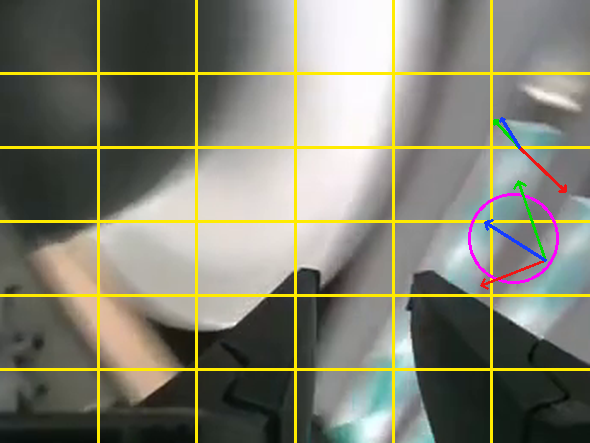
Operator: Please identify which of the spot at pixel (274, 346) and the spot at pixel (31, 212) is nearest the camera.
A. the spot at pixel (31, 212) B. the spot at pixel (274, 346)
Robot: B
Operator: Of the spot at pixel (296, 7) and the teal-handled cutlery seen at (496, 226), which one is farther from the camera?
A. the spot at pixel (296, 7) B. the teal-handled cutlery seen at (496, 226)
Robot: A
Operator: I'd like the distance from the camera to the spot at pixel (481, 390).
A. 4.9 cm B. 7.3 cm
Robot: B
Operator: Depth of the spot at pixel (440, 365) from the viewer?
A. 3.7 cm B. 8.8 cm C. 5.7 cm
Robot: B
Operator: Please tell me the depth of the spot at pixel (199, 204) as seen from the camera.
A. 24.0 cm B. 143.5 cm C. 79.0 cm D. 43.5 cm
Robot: A
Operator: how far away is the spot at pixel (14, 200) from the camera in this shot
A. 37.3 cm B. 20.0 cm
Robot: B
